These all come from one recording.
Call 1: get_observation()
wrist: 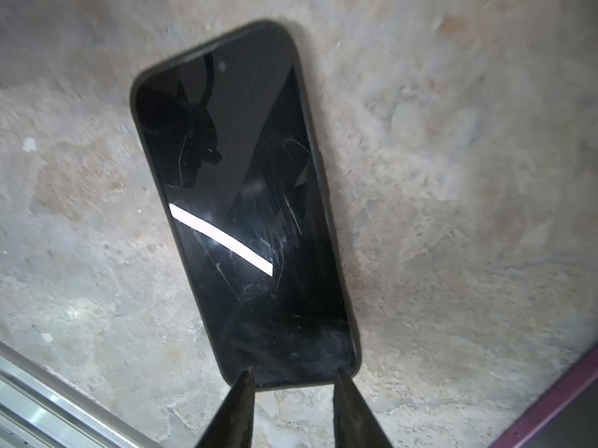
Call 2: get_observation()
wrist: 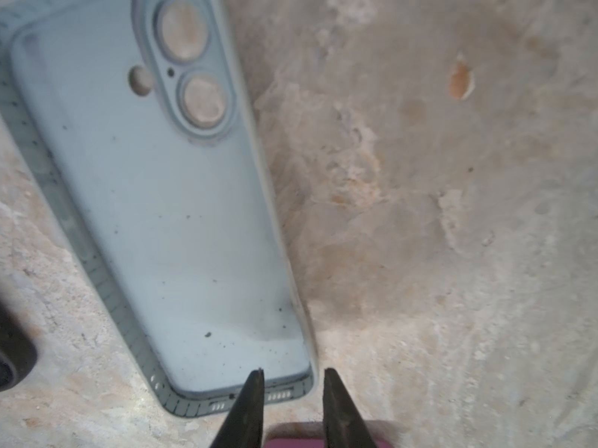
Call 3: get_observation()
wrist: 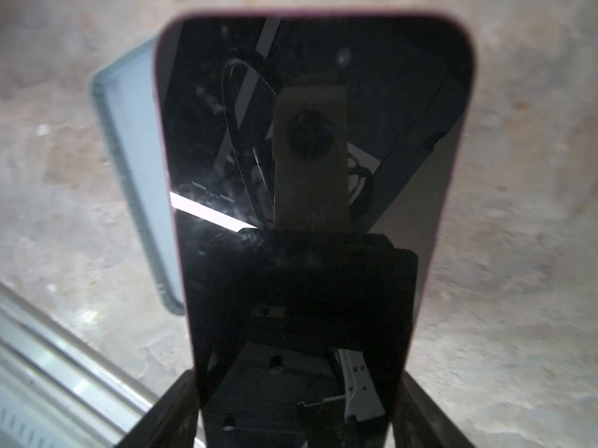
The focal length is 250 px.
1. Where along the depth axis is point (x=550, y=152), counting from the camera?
Approximately 5.0 inches.
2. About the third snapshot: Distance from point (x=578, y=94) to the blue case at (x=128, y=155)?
Approximately 9.4 inches.
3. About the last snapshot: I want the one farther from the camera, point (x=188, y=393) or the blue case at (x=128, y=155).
My answer is the blue case at (x=128, y=155).
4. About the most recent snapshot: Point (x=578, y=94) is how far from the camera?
Close to 4.8 inches.
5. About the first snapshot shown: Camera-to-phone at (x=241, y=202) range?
Approximately 4.5 inches.
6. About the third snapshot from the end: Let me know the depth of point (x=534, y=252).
That's 4.3 inches.
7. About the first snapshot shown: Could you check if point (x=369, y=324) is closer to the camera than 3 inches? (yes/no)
no
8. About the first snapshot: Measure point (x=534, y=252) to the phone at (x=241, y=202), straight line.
My estimate is 5.0 inches.
